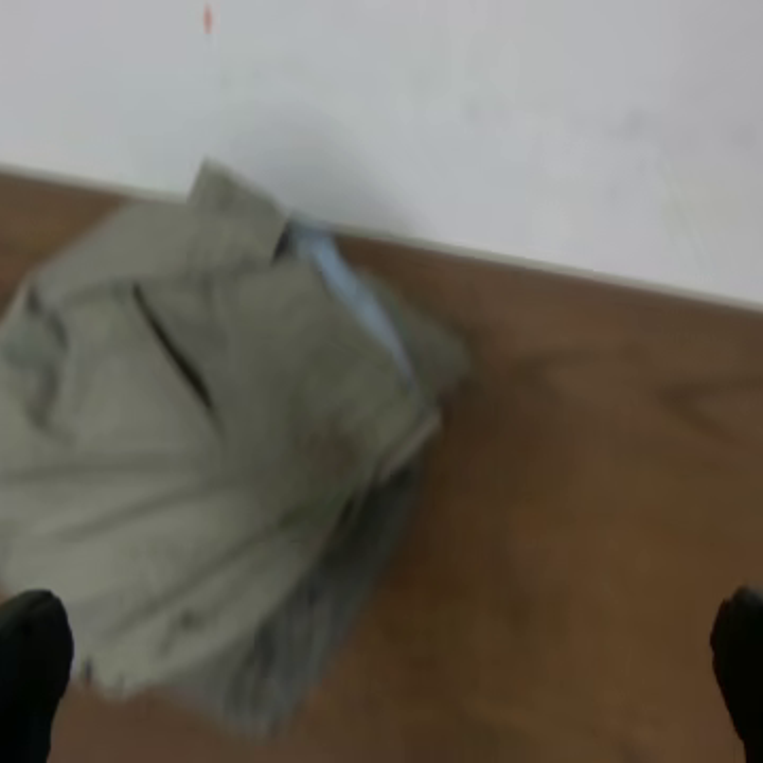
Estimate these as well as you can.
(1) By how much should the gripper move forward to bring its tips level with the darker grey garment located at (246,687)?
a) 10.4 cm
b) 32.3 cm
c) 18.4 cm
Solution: c
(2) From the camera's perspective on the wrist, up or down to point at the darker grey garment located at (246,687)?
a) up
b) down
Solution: b
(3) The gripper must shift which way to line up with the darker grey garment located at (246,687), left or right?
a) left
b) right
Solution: a
